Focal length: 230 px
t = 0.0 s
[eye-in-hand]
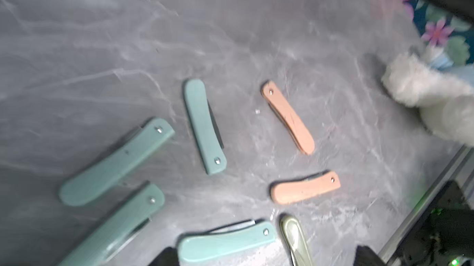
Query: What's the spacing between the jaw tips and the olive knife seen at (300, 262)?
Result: approximately 18.0 cm
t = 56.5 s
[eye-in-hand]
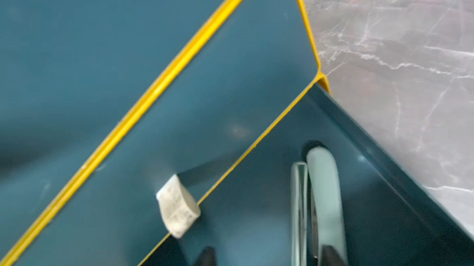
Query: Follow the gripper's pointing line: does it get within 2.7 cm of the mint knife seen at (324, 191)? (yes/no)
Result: no
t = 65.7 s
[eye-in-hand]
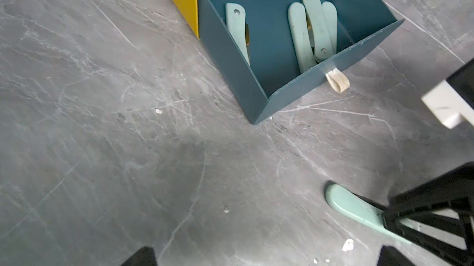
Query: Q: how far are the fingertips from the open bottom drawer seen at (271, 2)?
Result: approximately 27.5 cm
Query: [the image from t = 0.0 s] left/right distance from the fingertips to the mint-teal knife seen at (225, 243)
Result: left by 4.5 cm
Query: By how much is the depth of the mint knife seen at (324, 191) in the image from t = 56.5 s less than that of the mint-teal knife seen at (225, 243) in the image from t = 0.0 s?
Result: 4.7 cm
